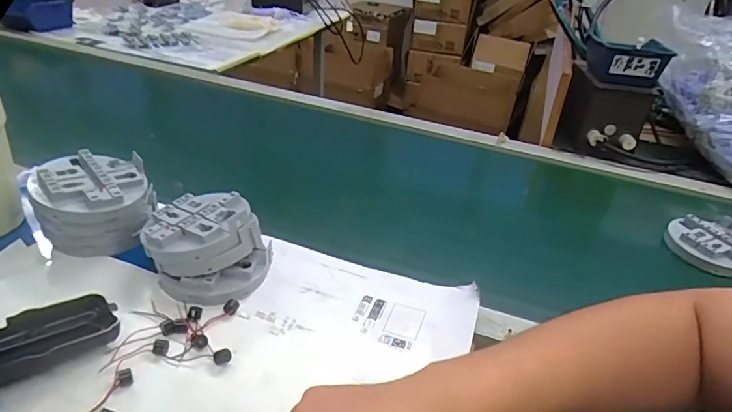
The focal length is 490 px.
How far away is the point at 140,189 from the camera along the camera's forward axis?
1.649 feet

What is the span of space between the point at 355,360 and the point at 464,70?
84.23 inches

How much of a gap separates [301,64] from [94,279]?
2180mm

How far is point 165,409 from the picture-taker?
0.36 meters

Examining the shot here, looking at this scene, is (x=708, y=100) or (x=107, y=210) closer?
(x=107, y=210)

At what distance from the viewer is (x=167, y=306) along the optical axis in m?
0.44

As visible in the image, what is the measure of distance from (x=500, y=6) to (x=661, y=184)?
74.22 inches

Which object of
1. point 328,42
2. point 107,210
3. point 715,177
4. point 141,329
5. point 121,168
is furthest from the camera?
point 328,42

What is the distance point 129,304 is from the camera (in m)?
0.45

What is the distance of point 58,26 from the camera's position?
1.17 m

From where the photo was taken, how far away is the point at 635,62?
30.04 inches

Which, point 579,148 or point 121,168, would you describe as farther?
point 579,148

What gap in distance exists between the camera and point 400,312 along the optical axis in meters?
0.47

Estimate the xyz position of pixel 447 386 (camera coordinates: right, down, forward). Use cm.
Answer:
(4.7, 10.3, 28.0)

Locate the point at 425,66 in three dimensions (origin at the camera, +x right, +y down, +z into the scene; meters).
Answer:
(0.294, -0.690, 2.423)

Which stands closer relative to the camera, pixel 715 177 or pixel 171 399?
pixel 171 399

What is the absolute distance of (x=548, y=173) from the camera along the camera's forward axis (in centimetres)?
82.4

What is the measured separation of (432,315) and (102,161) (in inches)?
14.70

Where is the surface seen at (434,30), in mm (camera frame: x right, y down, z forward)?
(324, -826, 2317)

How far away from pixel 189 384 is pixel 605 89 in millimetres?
748

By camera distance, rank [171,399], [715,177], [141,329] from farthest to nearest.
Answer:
[715,177]
[141,329]
[171,399]

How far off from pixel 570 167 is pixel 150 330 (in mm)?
663

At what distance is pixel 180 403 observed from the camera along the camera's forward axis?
369mm
